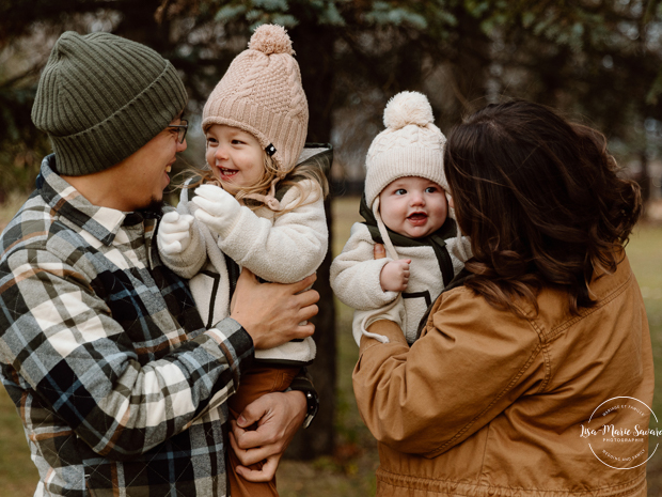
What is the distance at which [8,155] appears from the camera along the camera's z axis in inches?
161

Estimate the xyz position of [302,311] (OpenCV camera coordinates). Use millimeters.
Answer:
(-96, 213, 2118)

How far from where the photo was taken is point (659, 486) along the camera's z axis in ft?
14.9

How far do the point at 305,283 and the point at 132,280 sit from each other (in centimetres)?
63

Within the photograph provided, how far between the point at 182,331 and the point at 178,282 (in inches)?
8.2

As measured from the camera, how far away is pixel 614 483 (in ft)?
5.85

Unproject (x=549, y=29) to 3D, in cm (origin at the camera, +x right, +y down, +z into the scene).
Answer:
(122, -123, 352)

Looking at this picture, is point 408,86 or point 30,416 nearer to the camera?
point 30,416

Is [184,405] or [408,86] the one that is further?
[408,86]

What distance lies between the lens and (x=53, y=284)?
1.60 metres

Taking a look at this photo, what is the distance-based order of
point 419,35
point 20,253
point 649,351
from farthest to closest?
1. point 419,35
2. point 649,351
3. point 20,253

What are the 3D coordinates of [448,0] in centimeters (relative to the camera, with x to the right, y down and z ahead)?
(74, -155, 392)

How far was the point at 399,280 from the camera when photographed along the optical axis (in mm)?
2091

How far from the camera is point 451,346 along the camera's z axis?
1677 mm

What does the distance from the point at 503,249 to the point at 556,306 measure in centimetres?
21

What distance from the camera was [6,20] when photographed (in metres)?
3.59

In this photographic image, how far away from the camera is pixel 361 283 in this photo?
2.14 m

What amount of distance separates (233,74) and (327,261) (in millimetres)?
2252

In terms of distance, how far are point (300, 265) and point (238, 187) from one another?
359 mm

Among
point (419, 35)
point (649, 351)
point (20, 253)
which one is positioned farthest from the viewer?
point (419, 35)

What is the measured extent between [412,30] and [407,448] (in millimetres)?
3157

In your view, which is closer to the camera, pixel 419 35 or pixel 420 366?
pixel 420 366

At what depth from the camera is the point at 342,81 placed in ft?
14.5
